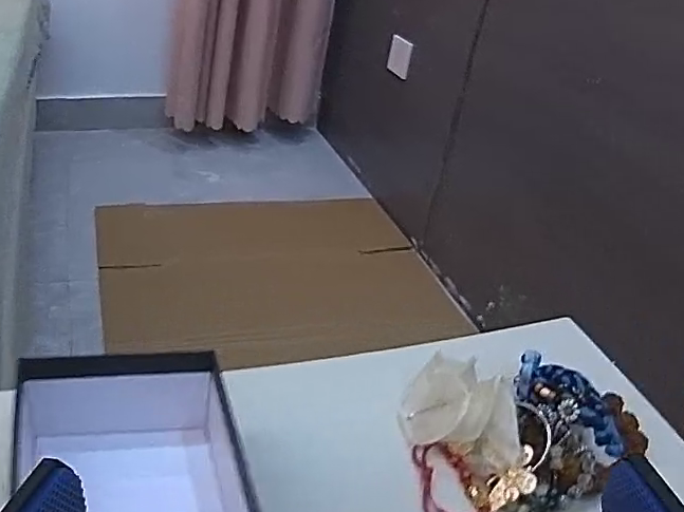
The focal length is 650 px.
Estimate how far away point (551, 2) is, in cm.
100.4
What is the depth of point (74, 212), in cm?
139.7
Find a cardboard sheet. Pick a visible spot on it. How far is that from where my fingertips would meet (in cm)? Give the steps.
Where the fingertips would meet: at (338, 450), depth ≈ 13.1 cm
Cardboard sheet: at (272, 283), depth ≈ 129.8 cm
Forward = object depth - fingertip depth = 129.8 - 13.1 = 116.7 cm
Right of the fingertips ≈ -13.5 cm
Down from the fingertips ≈ -3.1 cm
Total distance = sqrt(forward^2 + right^2 + down^2) = sqrt(116.7^2 + (-13.5)^2 + (-3.1)^2) = 117.5 cm
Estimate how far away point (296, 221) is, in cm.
151.3
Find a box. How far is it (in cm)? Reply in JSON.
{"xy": [148, 435], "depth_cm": 35.5}
